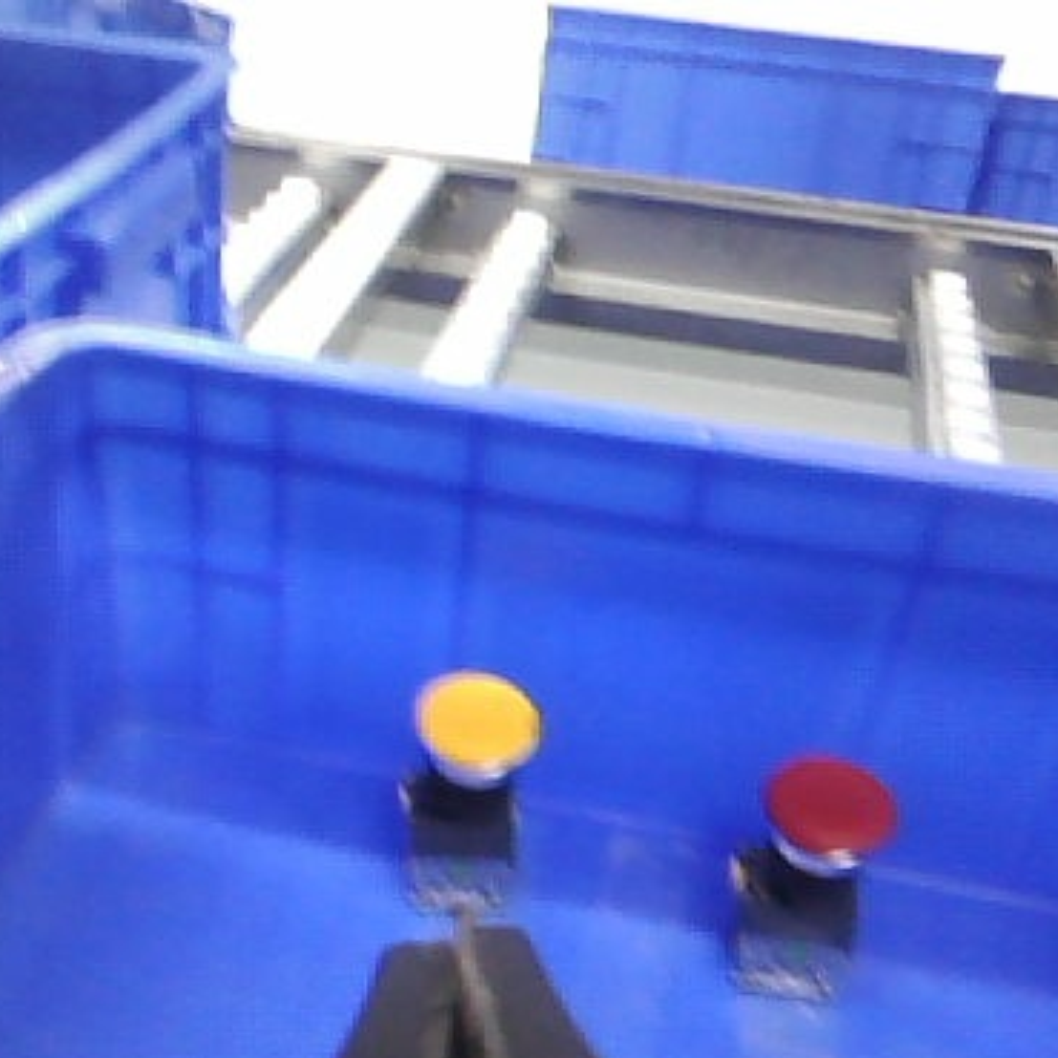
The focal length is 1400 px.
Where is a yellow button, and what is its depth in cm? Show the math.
Location: (474, 718)
Edge pixels: (417, 723), (540, 723)
Apparent size = 540 - 417 = 123 px
Real size: about 3.7 cm
Depth = focal length * real size / apparent size = 1400 * 3.7 / 123 = 42.1 cm
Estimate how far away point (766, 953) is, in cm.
42.6
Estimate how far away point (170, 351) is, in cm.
42.1
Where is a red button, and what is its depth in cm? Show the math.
Location: (830, 804)
Edge pixels: (766, 804), (896, 804)
Apparent size = 896 - 766 = 130 px
Real size: about 3.6 cm
Depth = focal length * real size / apparent size = 1400 * 3.6 / 130 = 38.8 cm
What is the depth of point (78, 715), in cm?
48.5
